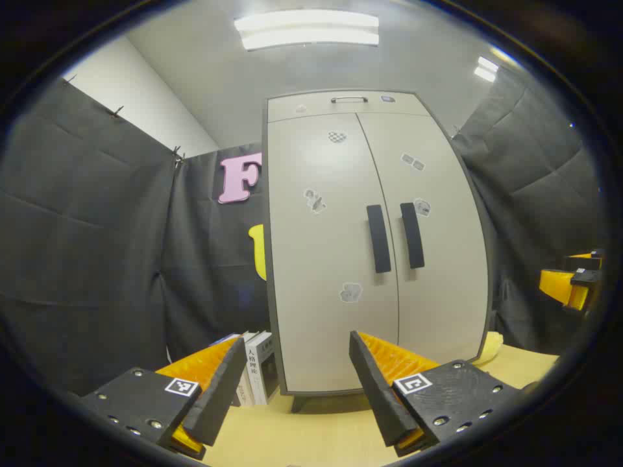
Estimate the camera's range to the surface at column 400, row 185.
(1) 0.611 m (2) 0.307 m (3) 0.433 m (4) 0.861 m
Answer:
3
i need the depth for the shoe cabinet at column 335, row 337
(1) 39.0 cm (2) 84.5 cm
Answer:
1
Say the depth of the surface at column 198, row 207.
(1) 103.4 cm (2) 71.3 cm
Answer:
1
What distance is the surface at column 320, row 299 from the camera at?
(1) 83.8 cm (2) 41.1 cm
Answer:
2
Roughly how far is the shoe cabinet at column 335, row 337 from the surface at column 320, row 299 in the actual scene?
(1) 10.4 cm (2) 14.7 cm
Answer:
1
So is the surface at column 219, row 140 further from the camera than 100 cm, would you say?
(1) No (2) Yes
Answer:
2
